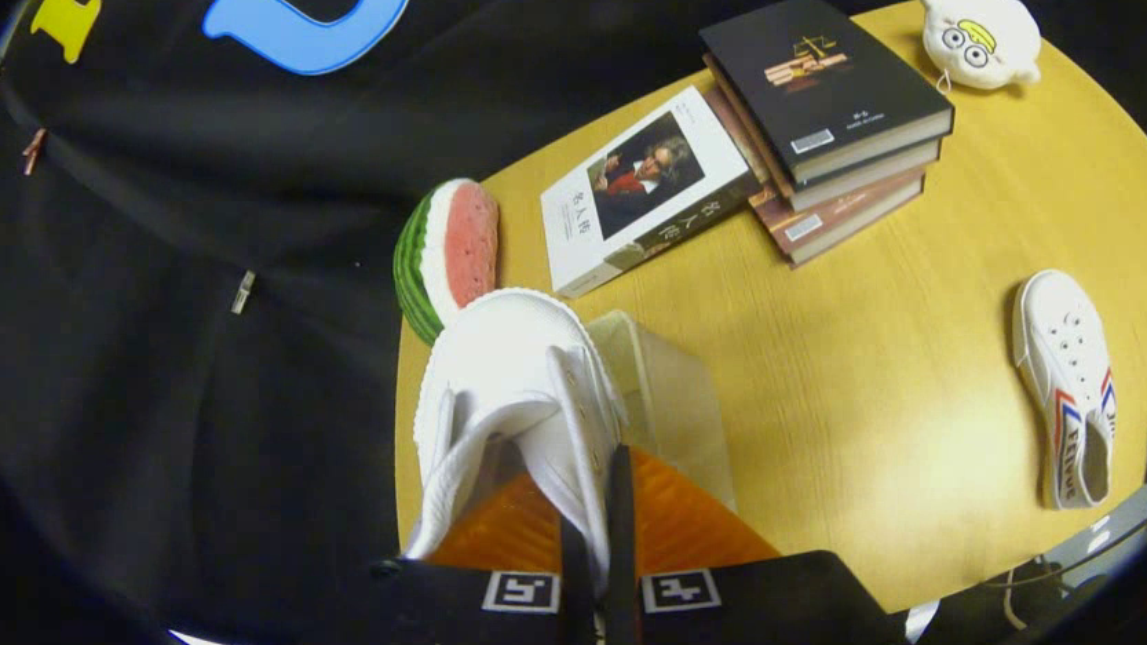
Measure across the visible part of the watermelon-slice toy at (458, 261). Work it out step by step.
Real span ≈ 13.4 cm
Opposite edges: (395, 261), (499, 261)
Span in pixels = 499 − 395 = 104 px
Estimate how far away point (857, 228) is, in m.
0.379
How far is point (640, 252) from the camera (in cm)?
47.9
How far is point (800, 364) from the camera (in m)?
0.371
